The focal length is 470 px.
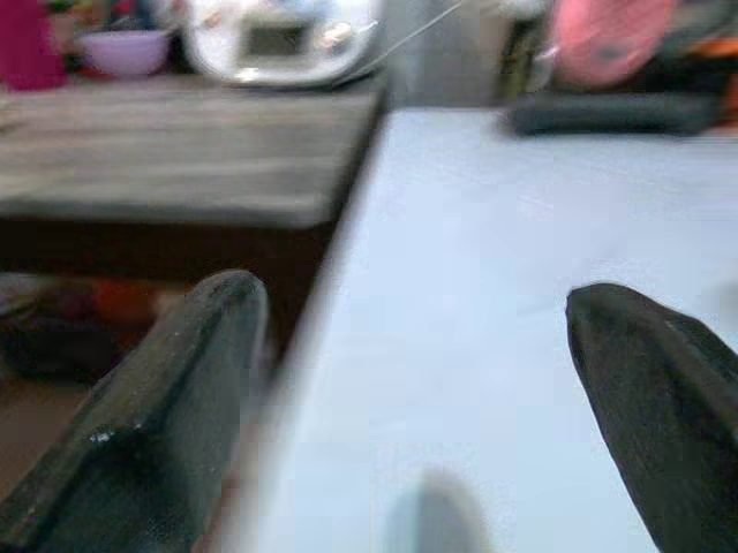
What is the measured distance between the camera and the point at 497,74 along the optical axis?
2.915ft

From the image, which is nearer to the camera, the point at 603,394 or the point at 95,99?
the point at 603,394

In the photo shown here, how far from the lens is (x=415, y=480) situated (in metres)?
0.13

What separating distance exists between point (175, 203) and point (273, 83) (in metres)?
0.41

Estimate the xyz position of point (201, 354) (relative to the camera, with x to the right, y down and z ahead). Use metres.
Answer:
(-0.025, 0.012, 0.069)

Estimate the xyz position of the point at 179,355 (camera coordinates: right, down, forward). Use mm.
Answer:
(-27, 12, 66)

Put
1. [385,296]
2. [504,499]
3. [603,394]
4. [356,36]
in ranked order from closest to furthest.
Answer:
[603,394] < [504,499] < [385,296] < [356,36]

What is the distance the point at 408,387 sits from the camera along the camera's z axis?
0.17m

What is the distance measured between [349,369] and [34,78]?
2.901 ft

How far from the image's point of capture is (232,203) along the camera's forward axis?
35.7 centimetres

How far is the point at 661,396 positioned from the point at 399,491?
8.3cm

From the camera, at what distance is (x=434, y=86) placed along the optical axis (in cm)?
93.5

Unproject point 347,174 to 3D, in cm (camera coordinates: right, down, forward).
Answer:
(-1.9, -8.3, 40.8)

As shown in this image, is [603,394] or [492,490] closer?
[603,394]

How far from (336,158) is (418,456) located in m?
0.34

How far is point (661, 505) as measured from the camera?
0.234 feet

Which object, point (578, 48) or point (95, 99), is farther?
point (95, 99)

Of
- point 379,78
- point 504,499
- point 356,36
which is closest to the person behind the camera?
point 504,499

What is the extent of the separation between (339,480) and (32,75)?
922mm

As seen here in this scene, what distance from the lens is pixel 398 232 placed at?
0.29 m

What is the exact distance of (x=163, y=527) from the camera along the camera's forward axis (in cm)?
6.4

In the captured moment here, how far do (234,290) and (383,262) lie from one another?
0.17 m

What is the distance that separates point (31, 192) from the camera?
37.6 centimetres
